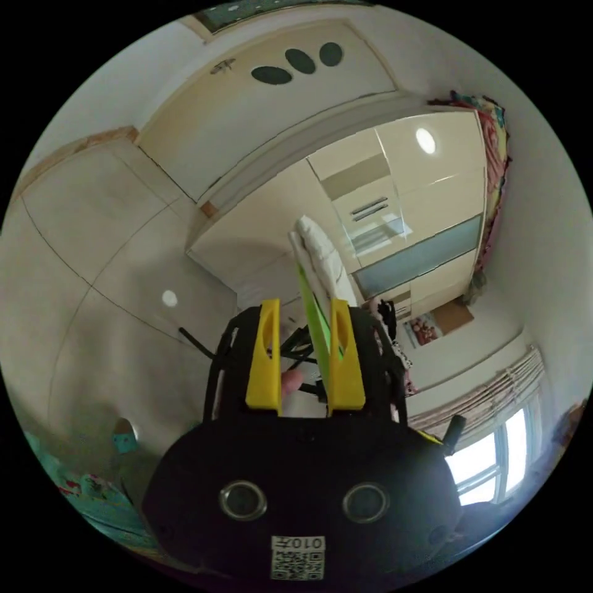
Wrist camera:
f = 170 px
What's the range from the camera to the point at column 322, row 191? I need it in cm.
87 centimeters
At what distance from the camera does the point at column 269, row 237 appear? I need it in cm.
107 centimeters
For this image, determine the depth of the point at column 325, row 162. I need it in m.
0.74 meters
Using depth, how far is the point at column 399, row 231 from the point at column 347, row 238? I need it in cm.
44 centimeters
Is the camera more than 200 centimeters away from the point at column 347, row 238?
no
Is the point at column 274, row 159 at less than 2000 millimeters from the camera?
yes
